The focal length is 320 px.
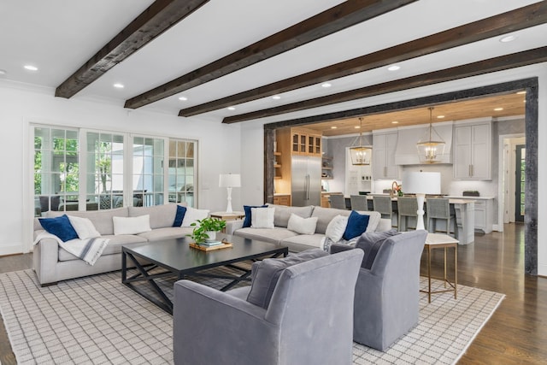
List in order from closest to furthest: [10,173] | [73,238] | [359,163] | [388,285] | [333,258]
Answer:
[333,258], [388,285], [73,238], [10,173], [359,163]

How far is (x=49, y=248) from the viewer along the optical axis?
12.1 ft

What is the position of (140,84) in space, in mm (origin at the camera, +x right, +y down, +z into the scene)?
(-2083, -1540, 5059)

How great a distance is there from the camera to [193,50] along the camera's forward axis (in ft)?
12.1

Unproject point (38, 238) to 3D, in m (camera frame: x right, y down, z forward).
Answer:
(-2.79, 0.66, 3.83)

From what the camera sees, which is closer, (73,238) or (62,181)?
(73,238)

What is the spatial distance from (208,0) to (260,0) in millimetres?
486

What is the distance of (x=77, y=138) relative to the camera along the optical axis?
5848mm

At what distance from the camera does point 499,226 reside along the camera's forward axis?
24.9 feet

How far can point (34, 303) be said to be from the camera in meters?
3.23

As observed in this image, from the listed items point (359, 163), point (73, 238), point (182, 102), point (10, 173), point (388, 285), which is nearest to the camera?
point (388, 285)

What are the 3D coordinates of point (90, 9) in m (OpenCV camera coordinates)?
(-1.59, -1.50, 2.80)

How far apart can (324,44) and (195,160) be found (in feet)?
15.8

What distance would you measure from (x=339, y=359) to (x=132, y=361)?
142 cm

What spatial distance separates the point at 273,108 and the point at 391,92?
245 cm

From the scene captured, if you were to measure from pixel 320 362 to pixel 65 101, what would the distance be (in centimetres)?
594

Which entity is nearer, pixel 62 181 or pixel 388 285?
pixel 388 285

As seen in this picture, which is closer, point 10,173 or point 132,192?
point 10,173

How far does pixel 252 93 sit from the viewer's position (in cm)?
530

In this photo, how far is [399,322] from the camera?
2.52 meters

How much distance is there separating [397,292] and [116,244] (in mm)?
3469

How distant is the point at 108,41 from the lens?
344 cm

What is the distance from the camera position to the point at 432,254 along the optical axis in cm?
546
